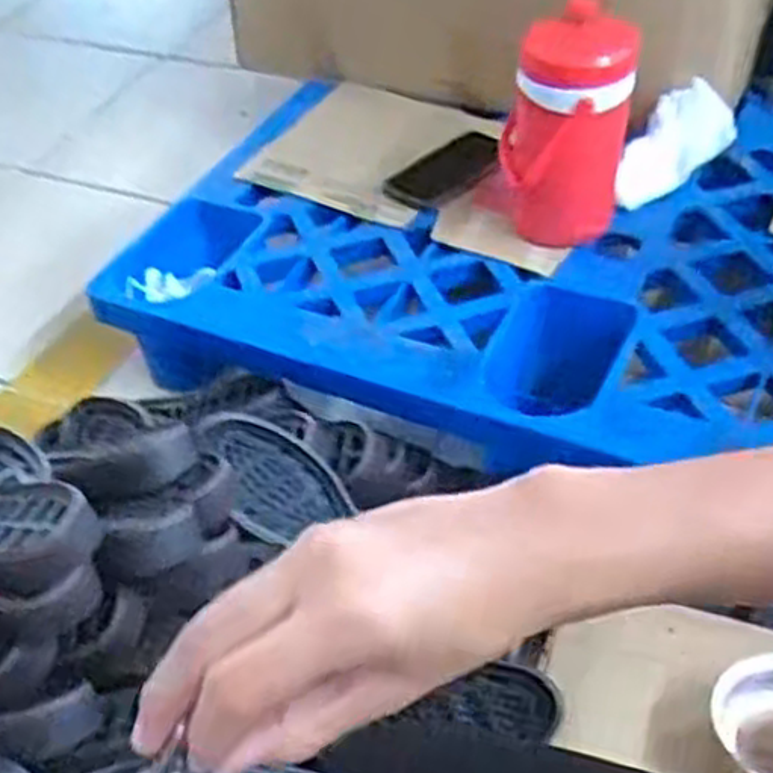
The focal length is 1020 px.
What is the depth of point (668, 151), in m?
1.100
